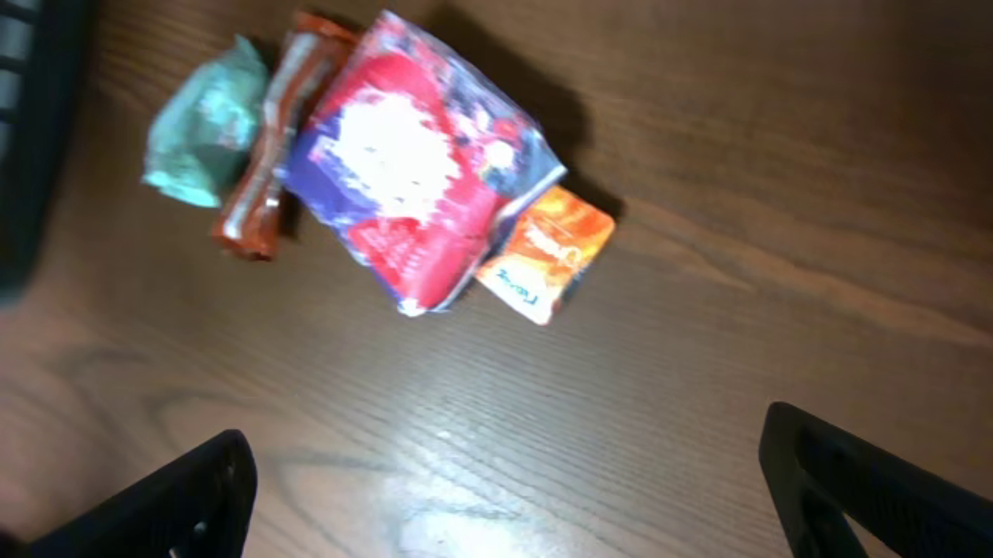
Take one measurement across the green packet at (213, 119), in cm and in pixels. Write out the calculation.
Actual size ≈ 11.6 cm
Edge pixels: (169, 195), (254, 50)
Apparent size = √((254 − 169)² + (195 − 50)²) = 168 px
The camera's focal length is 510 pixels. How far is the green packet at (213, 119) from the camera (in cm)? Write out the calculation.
Distance from the camera = focal length × actual size ÷ apparent size = 510 × 11.6 ÷ 168 = 35.2 cm
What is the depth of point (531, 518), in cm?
31.7
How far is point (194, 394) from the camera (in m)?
0.38
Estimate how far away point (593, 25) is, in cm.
30.9
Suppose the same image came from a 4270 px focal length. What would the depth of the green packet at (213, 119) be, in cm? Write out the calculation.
Distance from the camera = focal length × actual size ÷ apparent size = 4270 × 11.6 ÷ 168 = 294.8 cm
